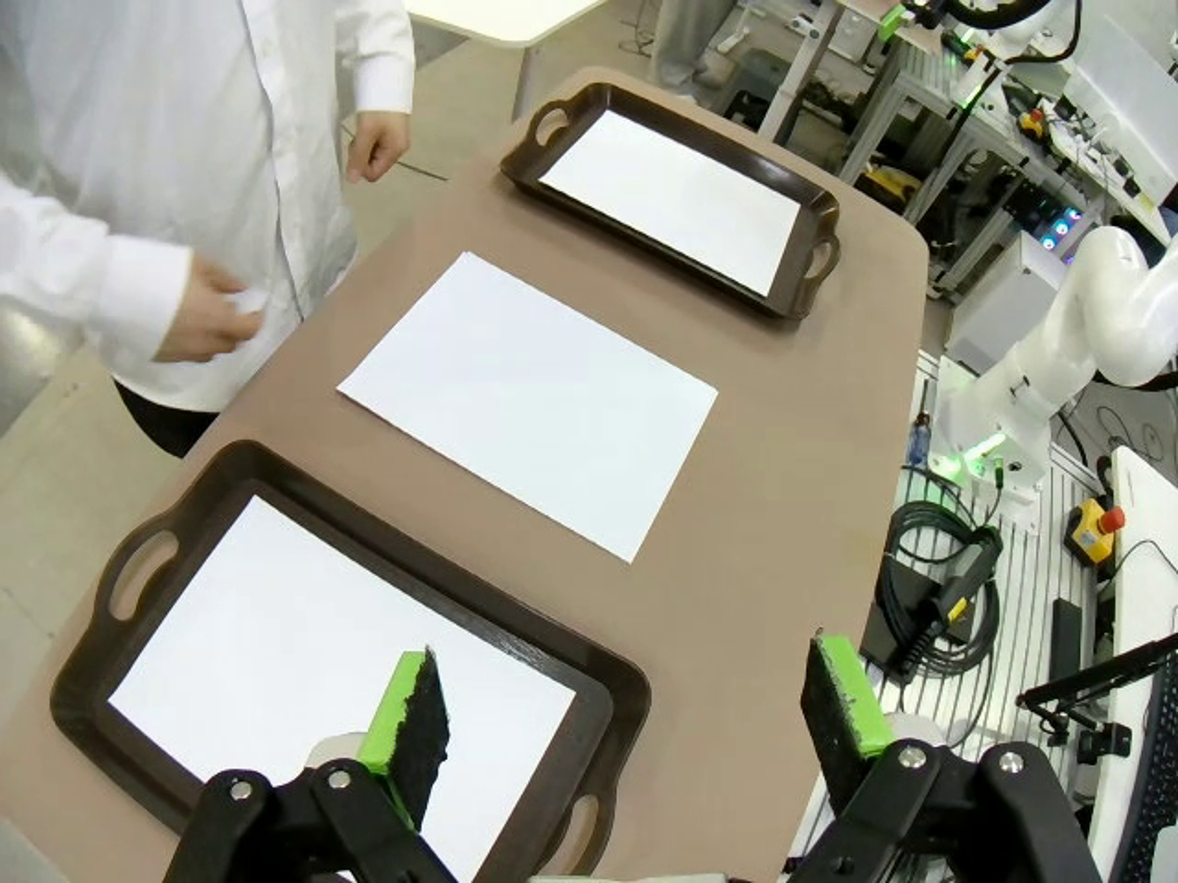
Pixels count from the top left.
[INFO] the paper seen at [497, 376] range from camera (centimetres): 60.5
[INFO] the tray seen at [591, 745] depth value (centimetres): 46.6
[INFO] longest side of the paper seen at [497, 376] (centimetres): 29.6
